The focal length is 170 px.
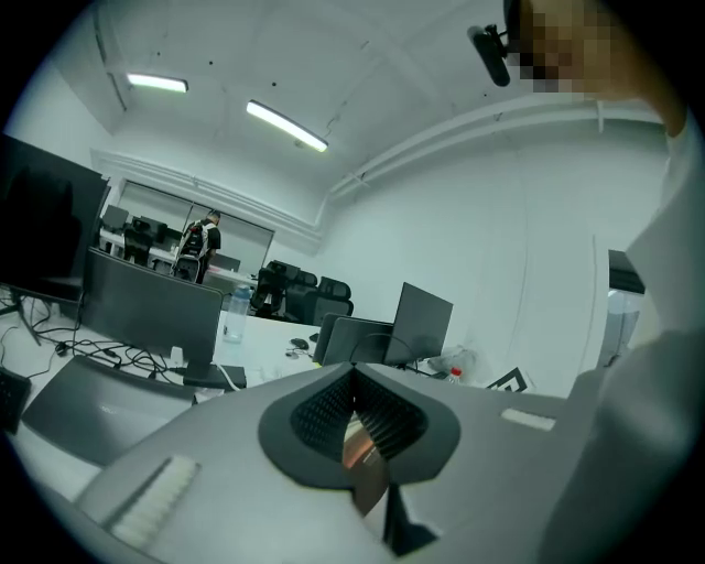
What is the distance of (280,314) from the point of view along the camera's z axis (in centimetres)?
270.3

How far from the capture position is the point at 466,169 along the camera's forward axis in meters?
1.365

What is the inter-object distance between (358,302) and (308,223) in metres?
1.823

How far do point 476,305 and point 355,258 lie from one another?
175.8 cm

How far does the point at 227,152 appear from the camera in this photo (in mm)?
2163

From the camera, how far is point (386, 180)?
2463 mm

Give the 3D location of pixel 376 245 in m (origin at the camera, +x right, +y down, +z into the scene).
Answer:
(0.342, -0.484, 2.204)

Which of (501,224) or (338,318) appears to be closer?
(338,318)

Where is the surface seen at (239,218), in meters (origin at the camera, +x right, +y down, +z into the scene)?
(-2.256, -1.261, 2.886)

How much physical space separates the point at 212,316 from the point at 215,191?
308.0 cm

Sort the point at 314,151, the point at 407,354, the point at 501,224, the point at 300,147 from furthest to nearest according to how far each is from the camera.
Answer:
the point at 314,151
the point at 300,147
the point at 501,224
the point at 407,354

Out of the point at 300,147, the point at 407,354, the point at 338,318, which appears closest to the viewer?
the point at 338,318

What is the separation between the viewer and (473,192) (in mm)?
1275

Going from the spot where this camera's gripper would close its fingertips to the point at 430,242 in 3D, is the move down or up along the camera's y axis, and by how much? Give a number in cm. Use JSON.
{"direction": "up", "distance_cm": 43.4}

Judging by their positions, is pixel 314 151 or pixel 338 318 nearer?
pixel 338 318

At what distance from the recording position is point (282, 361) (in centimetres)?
62.2

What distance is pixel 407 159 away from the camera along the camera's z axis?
1741mm

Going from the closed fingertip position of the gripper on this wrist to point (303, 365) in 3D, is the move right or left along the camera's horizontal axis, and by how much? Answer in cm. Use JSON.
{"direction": "left", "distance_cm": 21.1}

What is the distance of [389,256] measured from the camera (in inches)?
77.05

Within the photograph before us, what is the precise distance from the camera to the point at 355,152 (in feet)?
8.059

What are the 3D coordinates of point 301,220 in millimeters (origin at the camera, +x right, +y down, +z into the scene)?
(-913, -1104, 2890)

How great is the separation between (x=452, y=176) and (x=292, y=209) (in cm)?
276.5

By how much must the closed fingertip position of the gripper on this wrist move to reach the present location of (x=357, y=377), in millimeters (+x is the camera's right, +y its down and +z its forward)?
(-4, 9, -12)

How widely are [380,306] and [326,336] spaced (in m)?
1.284

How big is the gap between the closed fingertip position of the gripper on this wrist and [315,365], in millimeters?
664

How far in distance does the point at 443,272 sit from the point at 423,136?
1.442m

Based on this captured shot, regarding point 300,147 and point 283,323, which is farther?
point 300,147
